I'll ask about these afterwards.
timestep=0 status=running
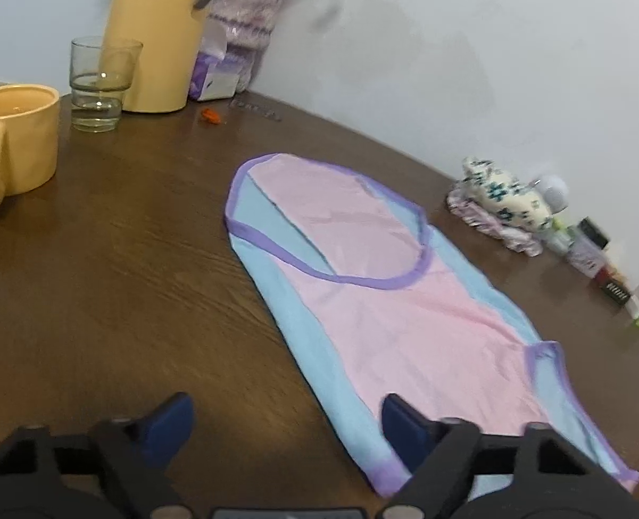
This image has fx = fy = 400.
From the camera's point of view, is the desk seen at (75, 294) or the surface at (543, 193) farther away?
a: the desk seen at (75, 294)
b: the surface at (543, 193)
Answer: b
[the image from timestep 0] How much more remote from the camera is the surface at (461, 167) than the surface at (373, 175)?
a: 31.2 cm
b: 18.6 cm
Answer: b
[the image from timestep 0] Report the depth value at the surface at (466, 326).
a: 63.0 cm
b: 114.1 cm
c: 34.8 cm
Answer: c
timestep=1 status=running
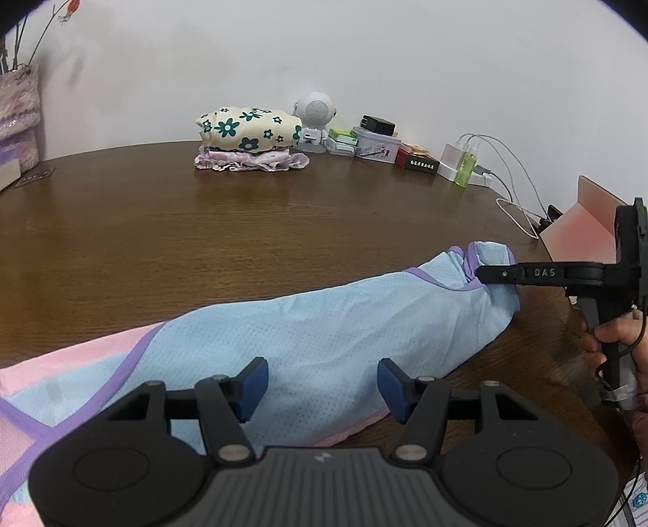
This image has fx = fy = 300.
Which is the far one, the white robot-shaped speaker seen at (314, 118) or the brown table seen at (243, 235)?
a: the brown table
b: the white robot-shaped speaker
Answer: b
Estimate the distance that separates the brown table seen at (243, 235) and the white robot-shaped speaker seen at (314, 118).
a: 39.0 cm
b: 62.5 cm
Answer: a
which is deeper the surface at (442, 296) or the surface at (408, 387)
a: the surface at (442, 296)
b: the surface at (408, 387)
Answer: a
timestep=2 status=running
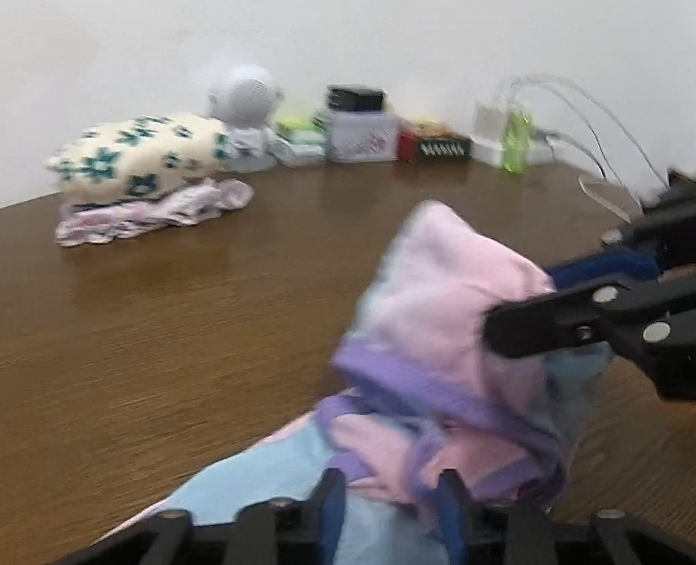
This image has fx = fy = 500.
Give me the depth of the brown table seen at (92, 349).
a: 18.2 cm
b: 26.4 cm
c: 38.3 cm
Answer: b
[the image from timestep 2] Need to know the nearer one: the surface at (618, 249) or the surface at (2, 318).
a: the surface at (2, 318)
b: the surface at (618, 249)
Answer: b
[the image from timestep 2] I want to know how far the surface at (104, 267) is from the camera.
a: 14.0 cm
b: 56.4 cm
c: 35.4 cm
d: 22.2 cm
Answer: c
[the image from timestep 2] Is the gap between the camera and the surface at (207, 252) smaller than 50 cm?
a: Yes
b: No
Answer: a
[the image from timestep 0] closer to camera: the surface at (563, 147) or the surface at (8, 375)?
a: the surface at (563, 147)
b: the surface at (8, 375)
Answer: b
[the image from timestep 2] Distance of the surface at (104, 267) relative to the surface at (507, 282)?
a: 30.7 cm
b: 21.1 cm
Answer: a
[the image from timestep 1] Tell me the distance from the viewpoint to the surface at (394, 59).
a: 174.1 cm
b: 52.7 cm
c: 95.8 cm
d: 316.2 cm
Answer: b
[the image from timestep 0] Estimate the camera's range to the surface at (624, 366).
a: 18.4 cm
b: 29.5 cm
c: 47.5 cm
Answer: c
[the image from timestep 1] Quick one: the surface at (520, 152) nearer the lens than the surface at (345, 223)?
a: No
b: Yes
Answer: a
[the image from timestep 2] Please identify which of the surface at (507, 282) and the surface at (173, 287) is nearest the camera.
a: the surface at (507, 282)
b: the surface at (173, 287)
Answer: a
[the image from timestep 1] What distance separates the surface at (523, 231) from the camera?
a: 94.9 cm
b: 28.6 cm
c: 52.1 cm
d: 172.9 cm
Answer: c
